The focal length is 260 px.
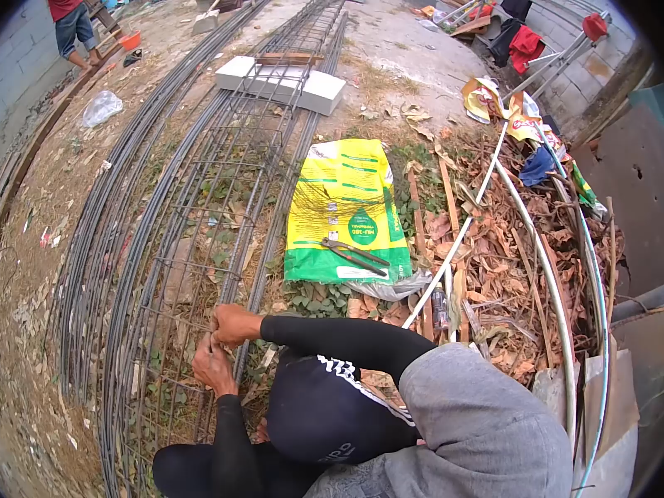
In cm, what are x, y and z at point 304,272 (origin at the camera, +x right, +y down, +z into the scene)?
(-7.5, 6.5, 69.7)

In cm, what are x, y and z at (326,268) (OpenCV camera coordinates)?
(-1.5, 5.4, 71.4)

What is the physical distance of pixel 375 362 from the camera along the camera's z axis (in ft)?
1.187

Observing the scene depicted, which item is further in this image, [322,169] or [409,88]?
[409,88]

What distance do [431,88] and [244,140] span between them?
41.65 inches

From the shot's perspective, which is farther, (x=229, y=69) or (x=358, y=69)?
(x=358, y=69)

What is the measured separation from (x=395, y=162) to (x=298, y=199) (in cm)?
42.6

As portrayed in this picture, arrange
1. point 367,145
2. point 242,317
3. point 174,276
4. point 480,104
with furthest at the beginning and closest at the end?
point 480,104 → point 367,145 → point 174,276 → point 242,317

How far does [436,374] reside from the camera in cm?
25.5

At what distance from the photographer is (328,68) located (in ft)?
3.543

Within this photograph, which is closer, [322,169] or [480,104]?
[322,169]

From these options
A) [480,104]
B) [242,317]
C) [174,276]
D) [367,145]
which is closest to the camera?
[242,317]

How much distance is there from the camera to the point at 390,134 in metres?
0.972

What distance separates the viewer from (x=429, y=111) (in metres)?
1.084

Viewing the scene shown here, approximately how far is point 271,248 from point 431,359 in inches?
22.97

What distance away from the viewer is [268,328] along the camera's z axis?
15.57 inches

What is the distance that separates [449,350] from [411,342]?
0.088 m

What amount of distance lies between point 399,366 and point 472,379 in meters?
0.150

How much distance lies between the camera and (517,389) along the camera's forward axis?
168 mm

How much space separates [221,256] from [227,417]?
1.532 feet

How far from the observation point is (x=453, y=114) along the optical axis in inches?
43.20

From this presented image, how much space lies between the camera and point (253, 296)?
27.84 inches

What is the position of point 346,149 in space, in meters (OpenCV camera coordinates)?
(0.049, -0.323, 0.784)
